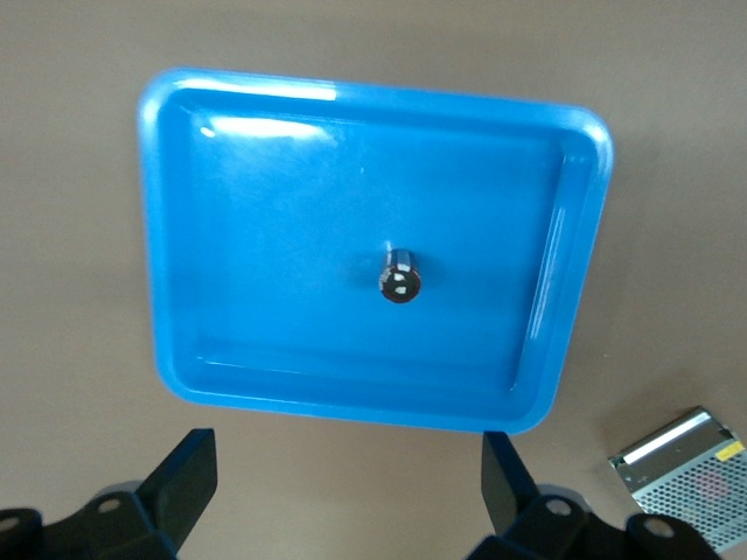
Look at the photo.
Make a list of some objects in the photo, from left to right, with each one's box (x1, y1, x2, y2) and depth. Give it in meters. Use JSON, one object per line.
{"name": "blue plastic tray", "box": [139, 69, 613, 433], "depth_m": 0.367}
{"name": "small black cylinder", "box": [379, 250, 421, 303], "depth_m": 0.326}

